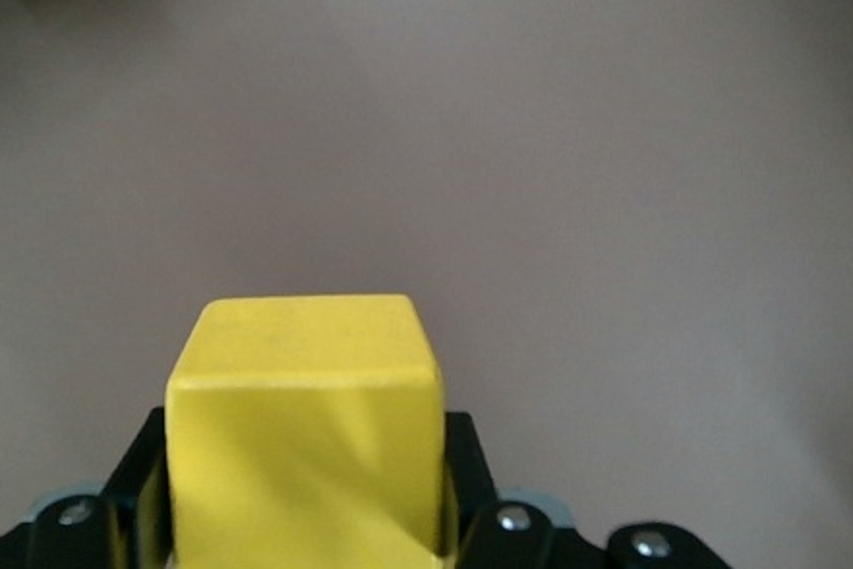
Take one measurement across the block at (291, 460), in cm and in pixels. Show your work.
Physical size ≈ 4.9 cm
Edge pixels: (169, 467), (443, 453)
Apparent size = √((443 − 169)² + (467 − 453)²) = 274 px
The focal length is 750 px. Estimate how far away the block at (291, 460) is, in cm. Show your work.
Depth = focal length × physical size ÷ apparent size = 750 × 4.9 ÷ 274 = 13.4 cm
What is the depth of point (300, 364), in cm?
13.8
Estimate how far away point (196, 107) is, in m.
0.548
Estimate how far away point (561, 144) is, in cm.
53.4
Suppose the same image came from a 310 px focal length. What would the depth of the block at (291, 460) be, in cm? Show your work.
Depth = focal length × physical size ÷ apparent size = 310 × 4.9 ÷ 274 = 5.5 cm
